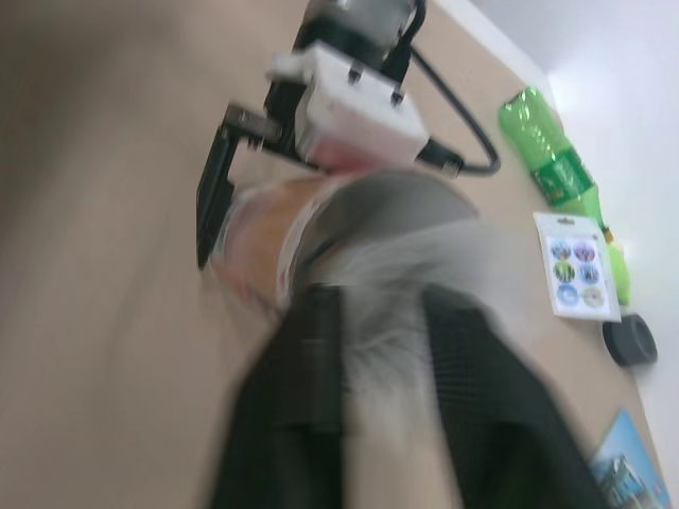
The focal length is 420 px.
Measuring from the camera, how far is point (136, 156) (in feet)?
0.77

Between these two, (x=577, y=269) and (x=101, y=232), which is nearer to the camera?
(x=101, y=232)

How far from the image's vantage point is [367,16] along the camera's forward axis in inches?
7.53

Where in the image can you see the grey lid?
(392,228)

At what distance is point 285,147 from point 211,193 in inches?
1.60

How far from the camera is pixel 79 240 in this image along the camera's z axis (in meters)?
0.20

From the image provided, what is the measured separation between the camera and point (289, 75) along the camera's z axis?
173 millimetres

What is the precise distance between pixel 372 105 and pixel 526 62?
794 mm

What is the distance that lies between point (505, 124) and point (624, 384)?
0.37m

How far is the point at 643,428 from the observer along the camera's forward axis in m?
0.50

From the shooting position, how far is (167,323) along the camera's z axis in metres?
0.21

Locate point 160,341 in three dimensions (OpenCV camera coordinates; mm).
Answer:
(-89, 43, 205)

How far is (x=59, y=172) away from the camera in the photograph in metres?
0.21

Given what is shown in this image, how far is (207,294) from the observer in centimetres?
22.9

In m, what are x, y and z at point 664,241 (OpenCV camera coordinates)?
(0.445, -0.020, 0.567)

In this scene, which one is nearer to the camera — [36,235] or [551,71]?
[36,235]

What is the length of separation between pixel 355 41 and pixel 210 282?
145mm

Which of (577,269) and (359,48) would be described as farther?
(577,269)
